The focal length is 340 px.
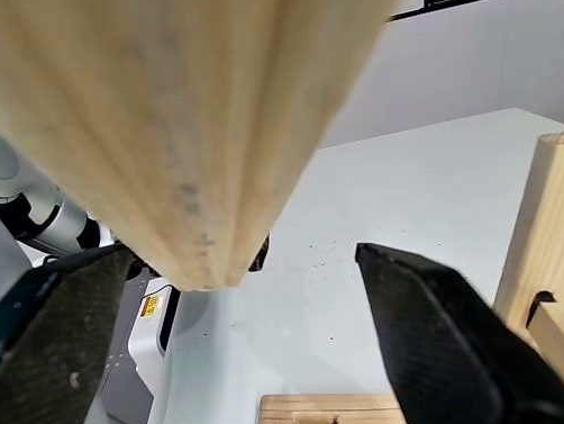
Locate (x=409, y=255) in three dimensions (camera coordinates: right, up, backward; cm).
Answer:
(3.2, -1.1, -8.7)

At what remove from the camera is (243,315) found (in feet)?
1.436

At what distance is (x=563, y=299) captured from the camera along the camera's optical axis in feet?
0.700

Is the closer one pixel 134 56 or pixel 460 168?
pixel 134 56

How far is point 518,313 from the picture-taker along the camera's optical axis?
21.8 centimetres

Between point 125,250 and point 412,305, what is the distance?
7.8 centimetres

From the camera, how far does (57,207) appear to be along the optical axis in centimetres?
32.1

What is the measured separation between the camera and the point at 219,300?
46.9 cm

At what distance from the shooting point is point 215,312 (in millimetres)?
451

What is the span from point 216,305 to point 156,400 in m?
0.139

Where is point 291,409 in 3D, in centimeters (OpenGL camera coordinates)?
(0.9, -17.7, -29.9)

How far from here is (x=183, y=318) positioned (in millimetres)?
451

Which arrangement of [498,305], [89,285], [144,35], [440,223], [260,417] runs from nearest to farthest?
[144,35] < [89,285] < [498,305] < [260,417] < [440,223]

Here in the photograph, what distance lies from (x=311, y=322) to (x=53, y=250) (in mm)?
294

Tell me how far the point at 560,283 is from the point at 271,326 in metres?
0.286

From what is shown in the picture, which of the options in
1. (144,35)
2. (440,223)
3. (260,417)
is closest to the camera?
(144,35)

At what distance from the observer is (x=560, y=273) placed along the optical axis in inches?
8.16

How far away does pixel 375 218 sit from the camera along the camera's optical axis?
57.2 cm

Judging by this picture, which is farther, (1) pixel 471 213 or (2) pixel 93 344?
(1) pixel 471 213

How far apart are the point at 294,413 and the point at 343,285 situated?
7.48 inches

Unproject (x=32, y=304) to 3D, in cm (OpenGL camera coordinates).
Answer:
(-4.5, -1.6, -5.8)

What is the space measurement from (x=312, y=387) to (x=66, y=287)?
12.82 inches
